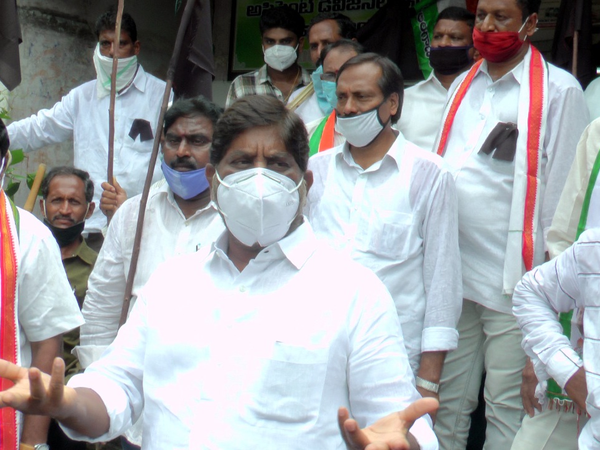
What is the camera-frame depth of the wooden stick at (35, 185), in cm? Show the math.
Edges: (44, 163), (27, 210)
Physical size parallel to the image plane: about 30.9 cm
Size in pixels = sqrt((44 - 27)^2 + (210 - 163)^2) = 50 px
Focal length: about 860 px
Depth = focal length * physical size / size in pixels = 860 * 30.9 / 50 = 531.5 cm
